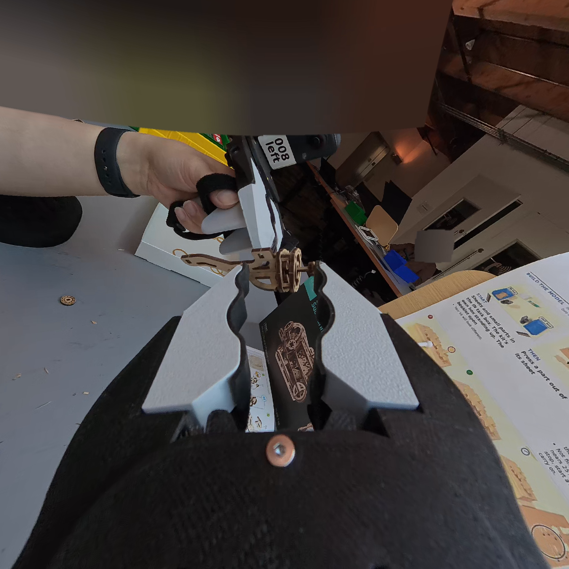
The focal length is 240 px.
Could you estimate how far the sub-assembly at (283,271) is from the camera in millimetres? Answer in JSON.
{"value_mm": 154}
Which is closer to where the photo was taken from, the point at (210,365) or the loose wooden disc at (68,300)? Answer in JSON.
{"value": "point at (210,365)"}
How far into the scene is the point at (47,235), counting from the camera in millimetres? Answer in JSON.
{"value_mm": 292}
quick q: the point at (522,323) farther from cam than the point at (12,418)? Answer in JSON.
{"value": true}
Depth of the point at (503,215) from the viewer in millimetres? Answer in JSON.
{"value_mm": 3774}
Now determine: the point at (471,281) or the point at (239,174), which is farther from the camera? Answer in JSON.
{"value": "point at (471,281)"}
